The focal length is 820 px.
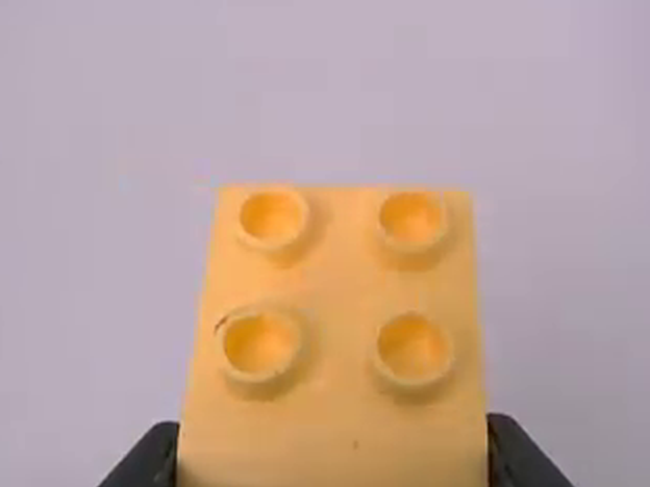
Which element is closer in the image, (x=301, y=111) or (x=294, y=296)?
(x=294, y=296)

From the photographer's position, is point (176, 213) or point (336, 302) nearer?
point (336, 302)

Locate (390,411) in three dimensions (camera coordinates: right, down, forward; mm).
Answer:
(7, 17, 85)

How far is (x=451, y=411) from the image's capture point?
0.085 metres

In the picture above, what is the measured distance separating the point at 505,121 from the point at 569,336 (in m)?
0.067

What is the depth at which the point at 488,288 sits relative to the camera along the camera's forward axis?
233mm

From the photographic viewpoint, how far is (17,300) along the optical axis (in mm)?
273

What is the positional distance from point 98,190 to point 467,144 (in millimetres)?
125

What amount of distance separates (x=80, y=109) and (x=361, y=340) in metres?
0.228

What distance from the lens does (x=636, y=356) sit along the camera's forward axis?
0.217m

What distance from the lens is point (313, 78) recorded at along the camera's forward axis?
26.8cm

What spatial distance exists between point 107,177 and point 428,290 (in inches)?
8.15

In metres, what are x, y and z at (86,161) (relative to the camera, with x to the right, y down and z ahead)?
(-0.083, -0.029, 0.283)

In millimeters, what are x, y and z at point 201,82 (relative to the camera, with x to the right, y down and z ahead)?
(-43, -56, 280)

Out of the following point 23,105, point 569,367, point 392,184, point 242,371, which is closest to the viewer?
point 242,371

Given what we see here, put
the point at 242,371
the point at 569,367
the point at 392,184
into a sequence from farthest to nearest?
the point at 392,184 → the point at 569,367 → the point at 242,371

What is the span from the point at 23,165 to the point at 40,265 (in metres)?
0.039

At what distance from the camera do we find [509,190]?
0.785ft

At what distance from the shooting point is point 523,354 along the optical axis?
22.5 centimetres

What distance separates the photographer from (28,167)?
28.9 cm

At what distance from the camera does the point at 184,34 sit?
11.34 inches

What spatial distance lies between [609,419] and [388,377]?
150 mm

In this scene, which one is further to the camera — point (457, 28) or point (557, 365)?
point (457, 28)
